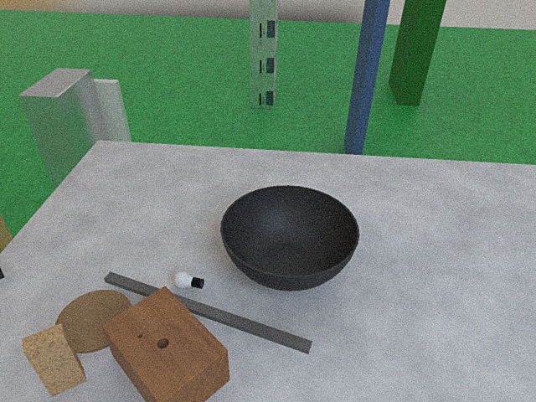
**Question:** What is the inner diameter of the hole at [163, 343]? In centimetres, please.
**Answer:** 1.2

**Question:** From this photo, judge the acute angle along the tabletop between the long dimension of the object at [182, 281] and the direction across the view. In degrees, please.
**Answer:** 12

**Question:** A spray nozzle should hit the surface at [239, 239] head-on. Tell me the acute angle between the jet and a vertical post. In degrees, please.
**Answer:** 53

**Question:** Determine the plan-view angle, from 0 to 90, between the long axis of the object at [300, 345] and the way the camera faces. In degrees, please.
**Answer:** 69

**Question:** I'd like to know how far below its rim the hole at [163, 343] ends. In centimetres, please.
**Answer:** 1.1

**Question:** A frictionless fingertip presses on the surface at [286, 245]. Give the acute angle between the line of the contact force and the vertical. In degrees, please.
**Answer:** 2

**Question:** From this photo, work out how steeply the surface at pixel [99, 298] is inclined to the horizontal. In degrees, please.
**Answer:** 0

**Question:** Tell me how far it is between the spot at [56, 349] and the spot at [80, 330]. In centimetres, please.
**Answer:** 9.6

